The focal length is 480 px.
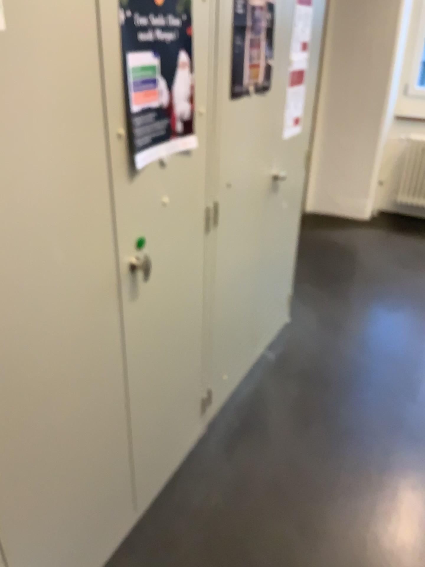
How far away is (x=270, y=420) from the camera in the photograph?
2.09 m

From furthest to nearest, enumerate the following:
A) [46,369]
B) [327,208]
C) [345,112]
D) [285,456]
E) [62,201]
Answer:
1. [327,208]
2. [345,112]
3. [285,456]
4. [46,369]
5. [62,201]

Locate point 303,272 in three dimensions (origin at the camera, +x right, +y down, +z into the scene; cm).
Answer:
(64, -3, 338)

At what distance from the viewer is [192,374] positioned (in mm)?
1819

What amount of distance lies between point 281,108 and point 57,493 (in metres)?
1.60

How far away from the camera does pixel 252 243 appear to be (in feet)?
6.59

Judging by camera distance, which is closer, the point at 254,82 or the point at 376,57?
the point at 254,82

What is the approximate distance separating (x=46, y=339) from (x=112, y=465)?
0.57 metres

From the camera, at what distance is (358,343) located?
266cm

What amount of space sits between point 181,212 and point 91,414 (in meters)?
0.62

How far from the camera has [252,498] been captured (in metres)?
1.74

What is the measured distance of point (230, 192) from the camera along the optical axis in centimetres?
172

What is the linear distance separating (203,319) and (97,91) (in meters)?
0.97

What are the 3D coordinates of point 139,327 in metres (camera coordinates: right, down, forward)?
(-0.21, 0.15, 1.42)

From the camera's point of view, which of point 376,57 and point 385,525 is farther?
point 376,57

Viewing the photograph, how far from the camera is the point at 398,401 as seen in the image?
2244 mm

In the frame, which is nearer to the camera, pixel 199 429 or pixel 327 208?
pixel 199 429

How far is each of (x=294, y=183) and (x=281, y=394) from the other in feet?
3.31

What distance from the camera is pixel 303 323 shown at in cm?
281

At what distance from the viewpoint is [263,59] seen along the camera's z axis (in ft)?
5.44

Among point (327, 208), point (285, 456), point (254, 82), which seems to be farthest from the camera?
point (327, 208)

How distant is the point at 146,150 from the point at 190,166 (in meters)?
0.24

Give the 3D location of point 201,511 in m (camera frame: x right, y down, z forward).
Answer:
(-0.04, 0.82, 1.69)
